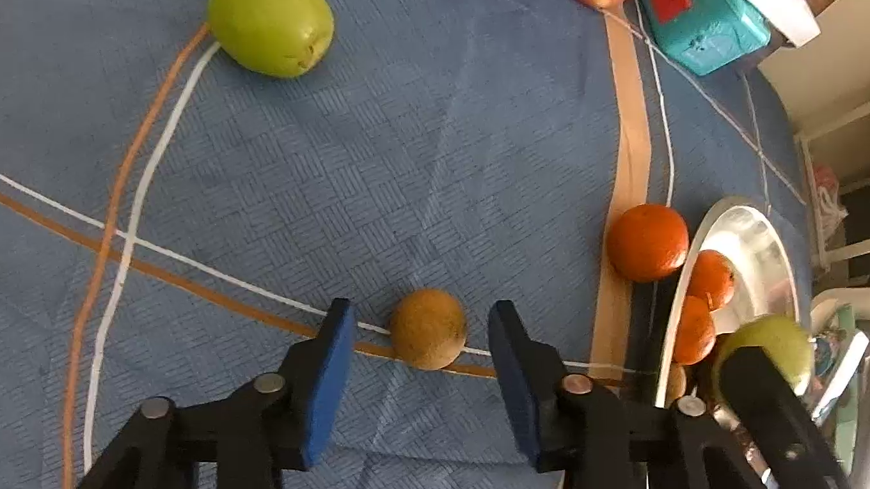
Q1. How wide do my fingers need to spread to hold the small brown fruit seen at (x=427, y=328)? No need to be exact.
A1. 25 mm

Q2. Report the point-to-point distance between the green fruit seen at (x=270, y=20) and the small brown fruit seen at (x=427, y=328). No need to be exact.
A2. 110 mm

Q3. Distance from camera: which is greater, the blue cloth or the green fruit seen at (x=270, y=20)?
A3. the blue cloth

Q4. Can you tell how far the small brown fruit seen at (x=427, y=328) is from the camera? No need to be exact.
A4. 115 mm

